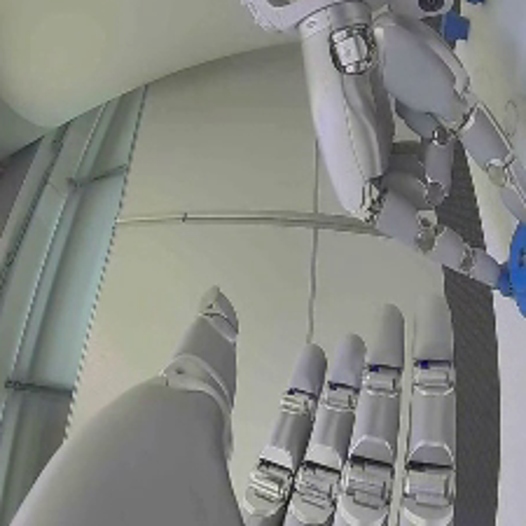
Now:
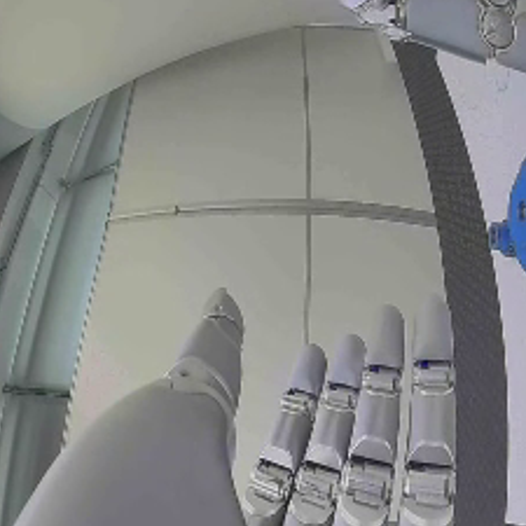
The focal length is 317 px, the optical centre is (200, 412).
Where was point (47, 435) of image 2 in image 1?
[49, 432]
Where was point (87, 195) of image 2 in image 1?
[96, 195]
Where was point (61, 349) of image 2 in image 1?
[66, 347]
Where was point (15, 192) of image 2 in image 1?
[24, 189]
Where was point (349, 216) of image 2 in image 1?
[355, 232]
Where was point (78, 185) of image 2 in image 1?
[87, 185]
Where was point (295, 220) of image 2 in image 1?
[302, 234]
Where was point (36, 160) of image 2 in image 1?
[45, 157]
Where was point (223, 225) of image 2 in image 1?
[230, 234]
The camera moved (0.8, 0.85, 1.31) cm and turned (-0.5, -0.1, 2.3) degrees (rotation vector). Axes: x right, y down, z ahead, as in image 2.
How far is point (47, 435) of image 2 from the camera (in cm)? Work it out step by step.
Same point in image 1: (49, 432)
Lens distortion: too large to triangulate
Estimated depth ~ 172.9 cm
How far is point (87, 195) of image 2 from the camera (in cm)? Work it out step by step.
Same point in image 1: (96, 195)
Lens distortion: too large to triangulate
Estimated depth ~ 185.4 cm
